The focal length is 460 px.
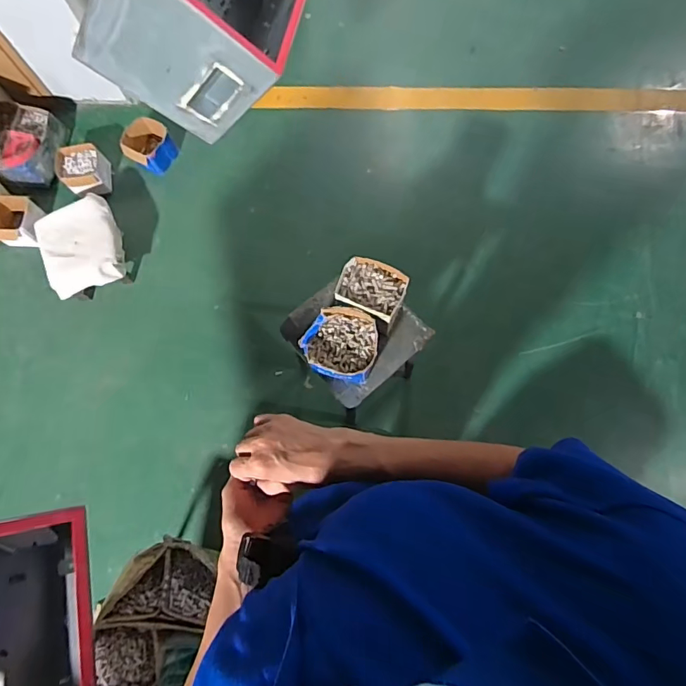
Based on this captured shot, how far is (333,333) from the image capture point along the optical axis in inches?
39.87

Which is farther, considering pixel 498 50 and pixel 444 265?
pixel 498 50

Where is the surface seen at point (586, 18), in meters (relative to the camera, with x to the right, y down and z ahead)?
(0.936, -1.247, 1.769)

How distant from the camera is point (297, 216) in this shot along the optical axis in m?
1.678

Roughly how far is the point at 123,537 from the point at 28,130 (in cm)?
142.2

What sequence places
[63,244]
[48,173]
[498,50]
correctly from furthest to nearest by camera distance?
[498,50] > [48,173] > [63,244]

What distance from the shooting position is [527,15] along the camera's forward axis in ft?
5.917

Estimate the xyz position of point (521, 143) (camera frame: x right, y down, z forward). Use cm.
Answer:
(64.1, -71.6, 165.8)

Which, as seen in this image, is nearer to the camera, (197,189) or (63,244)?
(63,244)

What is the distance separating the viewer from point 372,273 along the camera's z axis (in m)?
1.017

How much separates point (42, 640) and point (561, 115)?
6.877ft

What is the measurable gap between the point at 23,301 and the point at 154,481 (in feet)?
2.362

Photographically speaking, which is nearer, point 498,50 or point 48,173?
point 48,173

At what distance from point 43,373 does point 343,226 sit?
1108 millimetres

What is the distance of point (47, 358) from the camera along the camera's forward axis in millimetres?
1465

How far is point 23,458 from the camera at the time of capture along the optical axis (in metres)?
1.395

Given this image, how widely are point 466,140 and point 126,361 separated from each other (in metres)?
1.384

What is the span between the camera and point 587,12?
5.803 feet

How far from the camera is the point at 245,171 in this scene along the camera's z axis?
167.6 cm

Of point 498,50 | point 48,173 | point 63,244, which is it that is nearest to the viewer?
point 63,244

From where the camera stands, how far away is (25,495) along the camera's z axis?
4.463ft

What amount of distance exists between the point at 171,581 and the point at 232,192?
1.253 metres

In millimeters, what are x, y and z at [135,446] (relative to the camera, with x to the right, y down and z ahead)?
(-645, 321, 1431)
